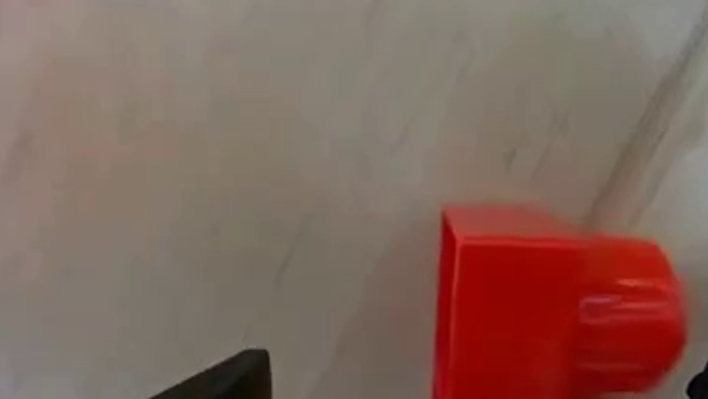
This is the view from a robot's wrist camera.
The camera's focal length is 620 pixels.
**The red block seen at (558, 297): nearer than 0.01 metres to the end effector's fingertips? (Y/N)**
N

